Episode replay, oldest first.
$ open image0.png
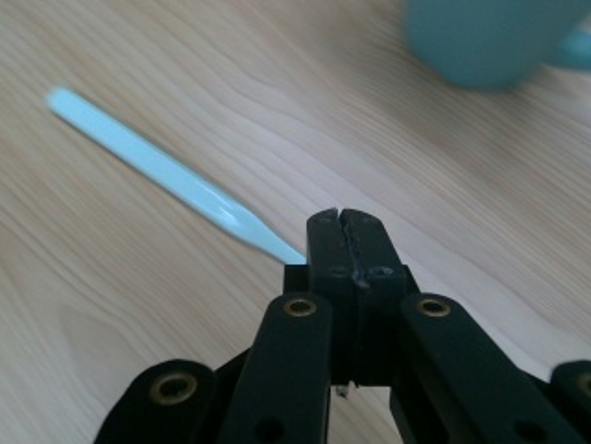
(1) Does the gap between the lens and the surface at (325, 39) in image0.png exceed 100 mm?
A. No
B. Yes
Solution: B
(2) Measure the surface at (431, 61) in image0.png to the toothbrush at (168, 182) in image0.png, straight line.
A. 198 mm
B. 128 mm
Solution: B
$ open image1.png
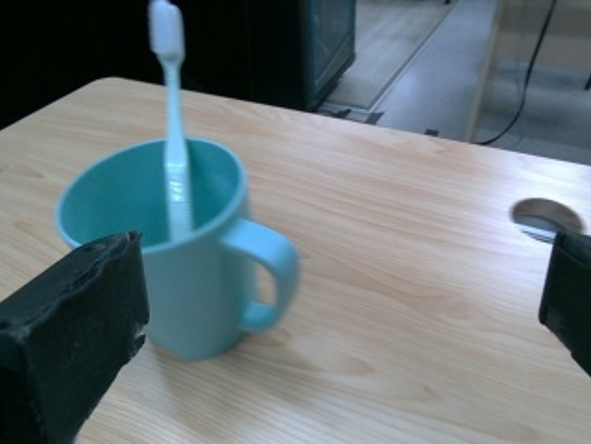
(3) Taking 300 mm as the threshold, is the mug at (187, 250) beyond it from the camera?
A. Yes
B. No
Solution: B
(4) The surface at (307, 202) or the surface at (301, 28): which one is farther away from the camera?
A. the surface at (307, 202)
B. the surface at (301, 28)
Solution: B
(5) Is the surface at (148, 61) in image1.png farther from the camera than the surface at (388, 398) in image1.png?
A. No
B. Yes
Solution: B
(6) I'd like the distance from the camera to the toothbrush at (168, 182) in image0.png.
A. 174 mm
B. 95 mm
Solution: A
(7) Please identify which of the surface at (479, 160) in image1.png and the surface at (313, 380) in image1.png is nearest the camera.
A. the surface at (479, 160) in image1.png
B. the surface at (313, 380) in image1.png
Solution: B
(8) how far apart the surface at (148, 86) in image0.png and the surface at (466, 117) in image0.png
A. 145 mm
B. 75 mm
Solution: A
